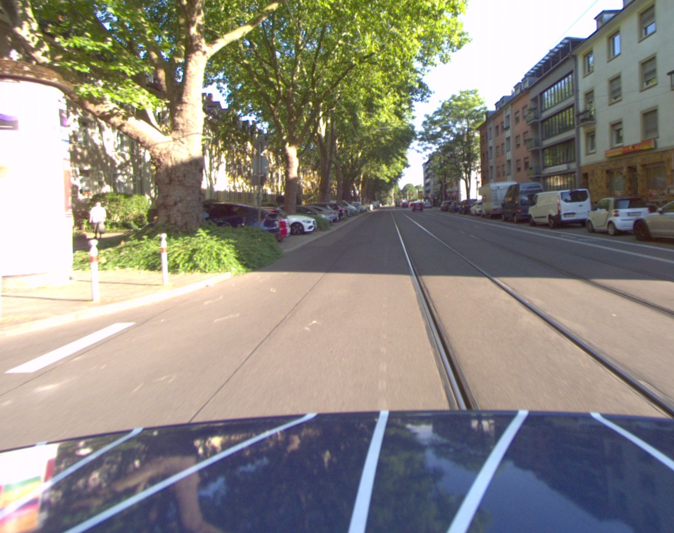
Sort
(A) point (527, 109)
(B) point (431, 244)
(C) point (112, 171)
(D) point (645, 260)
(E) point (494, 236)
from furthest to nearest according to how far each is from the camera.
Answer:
(A) point (527, 109) > (C) point (112, 171) > (E) point (494, 236) > (B) point (431, 244) > (D) point (645, 260)

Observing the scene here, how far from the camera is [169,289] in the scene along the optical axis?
8.30 meters

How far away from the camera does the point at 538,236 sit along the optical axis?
1600cm

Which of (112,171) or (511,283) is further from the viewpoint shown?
(112,171)

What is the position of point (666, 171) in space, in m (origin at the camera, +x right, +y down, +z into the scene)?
(19.00, -5.30, 21.00)

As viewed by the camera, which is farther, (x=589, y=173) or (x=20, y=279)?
(x=589, y=173)

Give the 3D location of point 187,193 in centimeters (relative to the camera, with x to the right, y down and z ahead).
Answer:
(-411, -208, 1194)

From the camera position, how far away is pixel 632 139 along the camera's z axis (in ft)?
76.7

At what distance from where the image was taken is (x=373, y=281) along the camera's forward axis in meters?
8.68

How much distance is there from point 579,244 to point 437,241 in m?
5.04

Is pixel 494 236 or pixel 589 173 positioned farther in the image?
pixel 589 173

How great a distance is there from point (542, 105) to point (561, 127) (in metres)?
4.46

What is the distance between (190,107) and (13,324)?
733 centimetres

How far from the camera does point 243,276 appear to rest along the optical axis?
9.95 m

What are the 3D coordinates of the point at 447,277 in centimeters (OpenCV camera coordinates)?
(236, 22, 857)

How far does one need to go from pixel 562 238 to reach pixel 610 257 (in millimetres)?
5137

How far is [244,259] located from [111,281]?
2.74m

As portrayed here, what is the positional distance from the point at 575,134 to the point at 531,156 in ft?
34.7

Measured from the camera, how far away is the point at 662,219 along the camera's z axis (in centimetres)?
1183

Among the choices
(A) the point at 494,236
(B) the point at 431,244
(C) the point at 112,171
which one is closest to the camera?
(B) the point at 431,244

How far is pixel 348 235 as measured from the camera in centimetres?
2124

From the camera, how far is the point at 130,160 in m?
28.9

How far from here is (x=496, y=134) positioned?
177 ft
